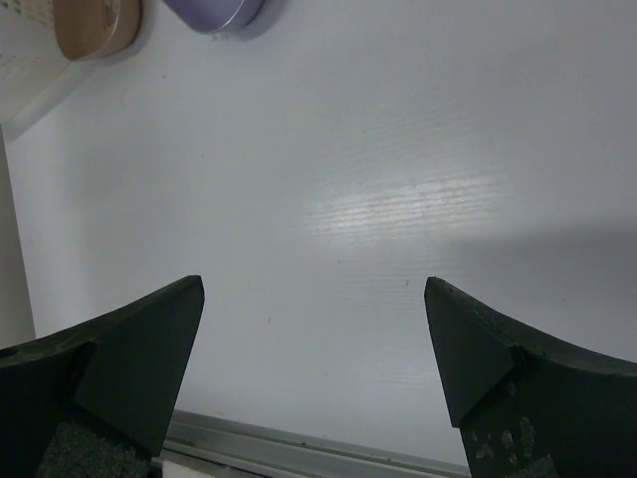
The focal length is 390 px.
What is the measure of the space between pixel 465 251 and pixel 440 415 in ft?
0.410

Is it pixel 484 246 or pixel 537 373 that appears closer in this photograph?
pixel 537 373

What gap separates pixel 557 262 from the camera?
238 mm

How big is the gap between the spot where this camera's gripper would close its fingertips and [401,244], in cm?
15.6

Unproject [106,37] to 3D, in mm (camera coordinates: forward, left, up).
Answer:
(470, 269, 242)

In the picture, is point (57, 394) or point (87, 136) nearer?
point (57, 394)

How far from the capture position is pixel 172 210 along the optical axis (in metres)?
0.434

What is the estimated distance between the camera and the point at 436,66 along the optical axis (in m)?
0.266

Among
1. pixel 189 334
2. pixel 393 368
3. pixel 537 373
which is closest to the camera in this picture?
pixel 537 373

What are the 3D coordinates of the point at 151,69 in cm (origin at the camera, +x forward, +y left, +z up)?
(43.3, 19.7, 18.7)

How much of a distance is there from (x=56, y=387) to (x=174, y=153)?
15.37 inches

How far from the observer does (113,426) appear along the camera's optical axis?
0.290ft

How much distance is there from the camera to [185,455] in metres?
0.478

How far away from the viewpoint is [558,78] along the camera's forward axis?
8.98 inches

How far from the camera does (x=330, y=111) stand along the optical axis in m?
0.314

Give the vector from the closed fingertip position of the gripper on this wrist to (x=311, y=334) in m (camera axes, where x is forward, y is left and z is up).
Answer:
(0.196, 0.009, -0.067)

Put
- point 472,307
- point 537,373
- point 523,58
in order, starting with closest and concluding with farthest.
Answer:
point 537,373 → point 472,307 → point 523,58

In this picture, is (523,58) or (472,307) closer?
(472,307)

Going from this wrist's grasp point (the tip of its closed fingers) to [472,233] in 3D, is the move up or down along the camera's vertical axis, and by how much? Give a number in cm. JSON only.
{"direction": "up", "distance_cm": 2.1}

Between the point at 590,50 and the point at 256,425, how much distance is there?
41.3 cm

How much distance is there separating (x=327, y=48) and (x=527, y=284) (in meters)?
0.230

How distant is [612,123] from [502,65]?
0.237ft

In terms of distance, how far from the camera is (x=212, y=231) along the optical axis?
1.319ft

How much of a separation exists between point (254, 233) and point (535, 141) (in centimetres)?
24.4

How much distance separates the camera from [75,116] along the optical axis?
0.531m

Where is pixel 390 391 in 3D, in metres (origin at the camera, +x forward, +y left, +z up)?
(0.308, -0.050, -0.123)

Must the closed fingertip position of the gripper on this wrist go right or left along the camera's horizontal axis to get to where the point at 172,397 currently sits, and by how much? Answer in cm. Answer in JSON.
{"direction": "left", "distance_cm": 4.3}
